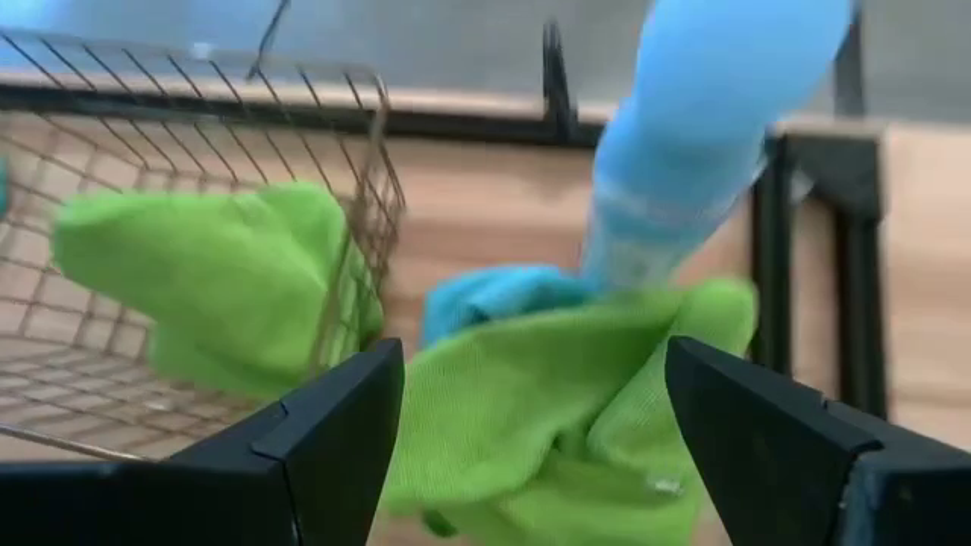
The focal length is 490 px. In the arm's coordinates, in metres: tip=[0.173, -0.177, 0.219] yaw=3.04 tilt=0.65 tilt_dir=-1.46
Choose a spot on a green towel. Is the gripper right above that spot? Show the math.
Green towel: at (220, 263)
Where the gripper would land: (562, 389)
Gap right in the picture ≈ -0.188 m
Gap up in the picture ≈ 0.066 m
Picture right, in the arm's axes = (cos(yaw), sin(yaw)) = (cos(3.04), sin(3.04)) = (-0.995, 0.101)
Picture up, in the arm's axes = (-sin(yaw), cos(yaw)) = (-0.101, -0.995)
Move = gap right · picture right + gap up · picture up = -0.188 · (-0.995, 0.101) + 0.066 · (-0.101, -0.995) = (0.180, -0.085) m
New position = tip + move = (0.173, -0.177) + (0.180, -0.085) = (0.353, -0.262) m
Length of the move = √(0.180² + (-0.085)²) = 0.199 m
Lined up (within 0.02 m)? 0.199 ≥ 0.02, so no
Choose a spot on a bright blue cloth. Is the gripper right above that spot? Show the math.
Bright blue cloth: at (510, 290)
Where the gripper would land: (562, 389)
Gap right in the picture ≈ -0.029 m
Gap up in the picture ≈ 0.057 m
Picture right, in the arm's axes = (cos(yaw), sin(yaw)) = (cos(3.04), sin(3.04)) = (-0.995, 0.101)
Picture up, in the arm's axes = (-sin(yaw), cos(yaw)) = (-0.101, -0.995)
Move = gap right · picture right + gap up · picture up = -0.029 · (-0.995, 0.101) + 0.057 · (-0.101, -0.995) = (0.023, -0.060) m
New position = tip + move = (0.173, -0.177) + (0.023, -0.060) = (0.196, -0.237) m
Length of the move = √(0.023² + (-0.060)²) = 0.064 m
Lined up (within 0.02 m)? 0.064 ≥ 0.02, so no
